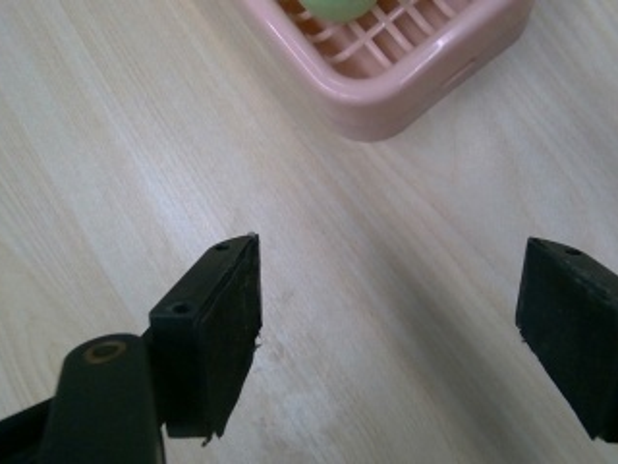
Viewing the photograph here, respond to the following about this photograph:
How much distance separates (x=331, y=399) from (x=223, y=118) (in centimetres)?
11.1

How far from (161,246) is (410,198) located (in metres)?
0.096

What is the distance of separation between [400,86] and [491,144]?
0.047m

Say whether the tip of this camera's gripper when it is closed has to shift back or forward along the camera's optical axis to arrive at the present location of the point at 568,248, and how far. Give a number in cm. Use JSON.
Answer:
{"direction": "back", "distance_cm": 2.8}

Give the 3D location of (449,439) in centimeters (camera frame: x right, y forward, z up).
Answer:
(4.8, 13.9, -7.1)

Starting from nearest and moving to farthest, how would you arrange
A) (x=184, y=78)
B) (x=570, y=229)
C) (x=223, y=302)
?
1. (x=223, y=302)
2. (x=570, y=229)
3. (x=184, y=78)

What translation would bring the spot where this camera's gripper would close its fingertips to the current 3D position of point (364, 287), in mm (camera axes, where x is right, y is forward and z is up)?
(0, 37, -11)

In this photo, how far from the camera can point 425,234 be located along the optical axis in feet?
0.472

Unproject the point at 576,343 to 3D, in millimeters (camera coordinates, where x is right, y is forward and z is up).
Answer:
(49, 73, -21)

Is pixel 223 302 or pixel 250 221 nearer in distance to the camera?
pixel 223 302

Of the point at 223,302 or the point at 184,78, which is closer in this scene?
the point at 223,302

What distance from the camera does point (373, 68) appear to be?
13.6cm

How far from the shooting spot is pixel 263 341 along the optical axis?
0.155 metres

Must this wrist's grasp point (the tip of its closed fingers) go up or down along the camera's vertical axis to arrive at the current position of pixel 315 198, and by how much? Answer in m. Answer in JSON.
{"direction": "up", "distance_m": 0.021}

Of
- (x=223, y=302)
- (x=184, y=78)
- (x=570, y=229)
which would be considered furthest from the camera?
(x=184, y=78)

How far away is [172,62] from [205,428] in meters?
0.143

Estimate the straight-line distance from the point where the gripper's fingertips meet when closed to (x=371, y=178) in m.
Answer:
0.047

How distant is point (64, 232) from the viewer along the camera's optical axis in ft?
0.573

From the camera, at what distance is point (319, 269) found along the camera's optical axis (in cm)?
15.2

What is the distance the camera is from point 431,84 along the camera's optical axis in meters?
0.126

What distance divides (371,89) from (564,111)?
0.239 feet

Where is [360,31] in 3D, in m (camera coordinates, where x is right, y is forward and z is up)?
(0.017, 0.134, 0.065)

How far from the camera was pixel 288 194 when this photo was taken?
15.6 centimetres

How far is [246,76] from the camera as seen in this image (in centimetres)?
16.2

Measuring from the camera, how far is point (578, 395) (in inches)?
2.87

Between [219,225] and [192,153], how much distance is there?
30 millimetres

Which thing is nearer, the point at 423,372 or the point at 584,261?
the point at 584,261
